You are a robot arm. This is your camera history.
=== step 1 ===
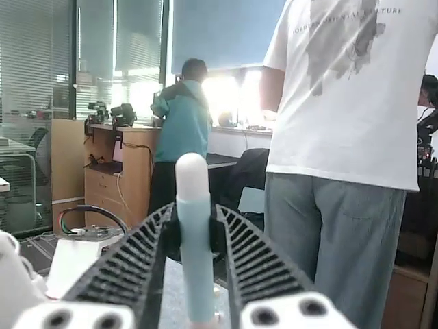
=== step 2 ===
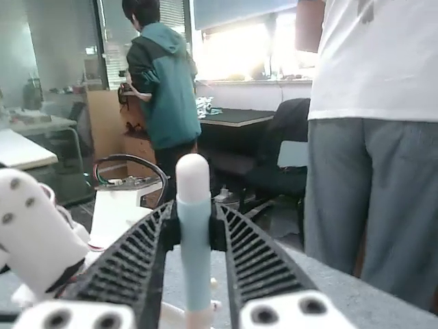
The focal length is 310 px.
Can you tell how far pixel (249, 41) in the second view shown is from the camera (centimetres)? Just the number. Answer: 246.0
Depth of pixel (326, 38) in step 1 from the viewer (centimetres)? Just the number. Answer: 62.3
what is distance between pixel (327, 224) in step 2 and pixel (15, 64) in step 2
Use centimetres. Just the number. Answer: 253.5
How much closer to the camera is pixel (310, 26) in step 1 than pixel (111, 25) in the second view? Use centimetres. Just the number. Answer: 207.4
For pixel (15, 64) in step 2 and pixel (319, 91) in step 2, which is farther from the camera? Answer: pixel (15, 64) in step 2
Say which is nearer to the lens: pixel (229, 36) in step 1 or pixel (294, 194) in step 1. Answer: pixel (294, 194) in step 1
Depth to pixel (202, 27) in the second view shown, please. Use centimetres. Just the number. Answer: 280.9
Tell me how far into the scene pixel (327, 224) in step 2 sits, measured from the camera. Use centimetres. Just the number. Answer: 76.6
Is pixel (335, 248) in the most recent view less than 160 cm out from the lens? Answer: Yes
